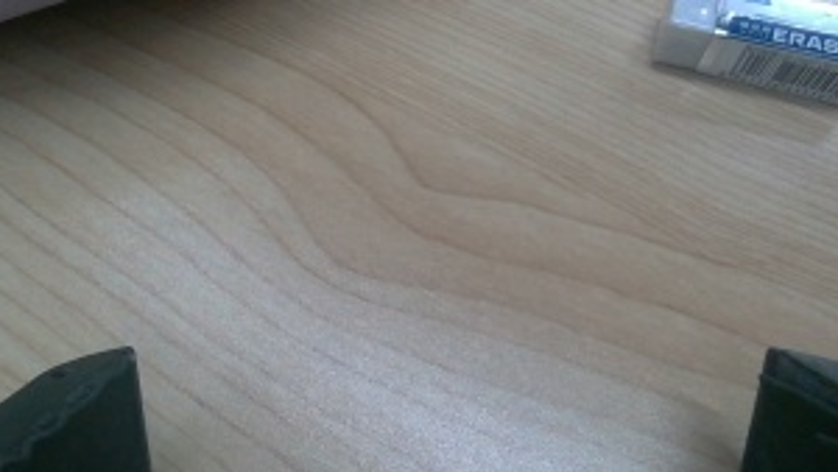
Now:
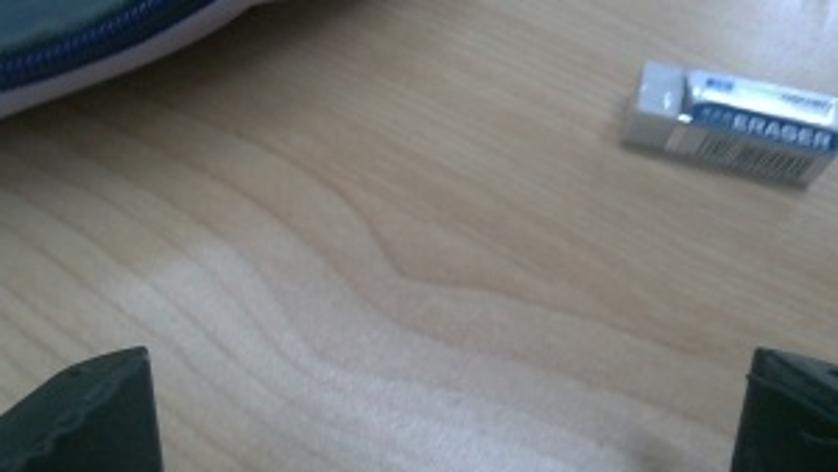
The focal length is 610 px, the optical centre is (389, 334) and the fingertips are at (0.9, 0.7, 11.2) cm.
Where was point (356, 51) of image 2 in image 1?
out of view
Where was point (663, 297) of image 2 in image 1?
[698, 212]
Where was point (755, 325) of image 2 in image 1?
[795, 240]
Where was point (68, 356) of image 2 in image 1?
[74, 261]
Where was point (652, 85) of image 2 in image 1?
[686, 1]
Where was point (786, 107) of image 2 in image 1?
[828, 21]
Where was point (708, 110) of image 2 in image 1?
[745, 24]
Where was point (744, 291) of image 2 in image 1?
[783, 208]
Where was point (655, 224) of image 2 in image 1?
[688, 141]
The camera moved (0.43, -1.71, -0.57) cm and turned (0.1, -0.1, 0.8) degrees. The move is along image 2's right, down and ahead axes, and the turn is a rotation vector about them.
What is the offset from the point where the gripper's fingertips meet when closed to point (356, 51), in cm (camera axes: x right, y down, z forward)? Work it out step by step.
Match in image 1: out of view, so can't triangulate
Estimated depth ≈ 15.8 cm
Right of the camera = (x - centre x) × depth / focal length = (356 - 389) × 15.8 / 610 = -0.9 cm
Down from the camera = (y - centre y) × depth / focal length = (51 - 334) × 15.8 / 610 = -7.3 cm
Offset = (right, down, depth) - fingertips = (-0.9, -7.3, 15.8) - (0.9, 0.7, 11.2) = (-1.8, -8.0, 4.6) cm
Would closing now pinch that exact spot? no
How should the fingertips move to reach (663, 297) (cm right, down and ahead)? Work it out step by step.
Match in image 1: (698, 212)
Lens distortion: small
With the camera's turn undone = (698, 212) rotated by (-0.1, 0.1, -0.8) degrees = (698, 209)
Disparity in y = 209 - 297 = -88 px
Pixels from centre = 209 - 334 = -125 px
Depth = (focal length × move down - pixels from centre × move ahead) / disparity = (610 × (-1.71) - (-125) × (-0.57)) / (-88) = (-1043.1 - 71.25) / (-88) = -1114.35 / (-88) = 12.7 cm
Right of the camera = (x - centre x) × depth / focal length = (663 - 389) × 12.7 / 610 = 5.7 cm
Down from the camera = (y - centre y) × depth / focal length = (297 - 334) × 12.7 / 610 = -0.8 cm
Offset = (right, down, depth) - fingertips = (5.7, -0.8, 12.7) - (0.9, 0.7, 11.2) = (4.8, -1.5, 1.5) cm
Would closing now pinch that exact spot? no
